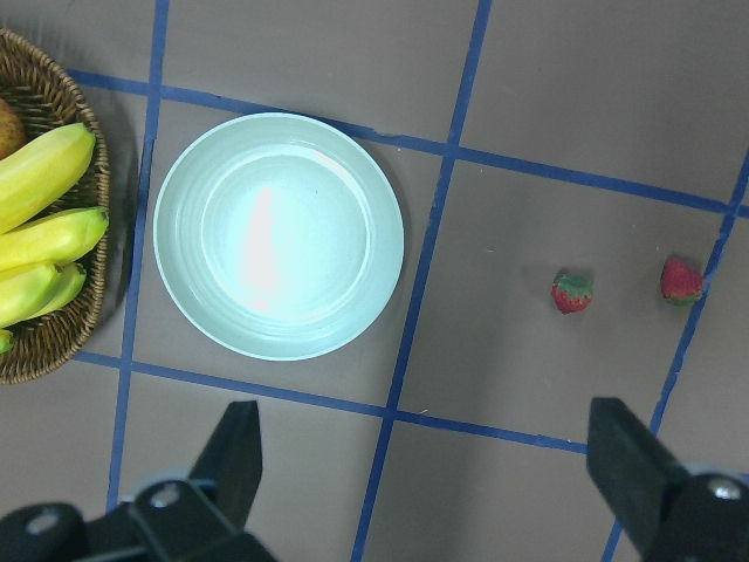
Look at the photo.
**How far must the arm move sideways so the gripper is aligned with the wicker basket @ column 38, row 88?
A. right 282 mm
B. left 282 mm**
B

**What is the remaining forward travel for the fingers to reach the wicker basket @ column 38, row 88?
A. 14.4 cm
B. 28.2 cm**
B

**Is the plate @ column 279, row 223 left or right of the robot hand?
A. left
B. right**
A

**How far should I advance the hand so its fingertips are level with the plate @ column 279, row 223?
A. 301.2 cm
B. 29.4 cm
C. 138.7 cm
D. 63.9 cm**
B

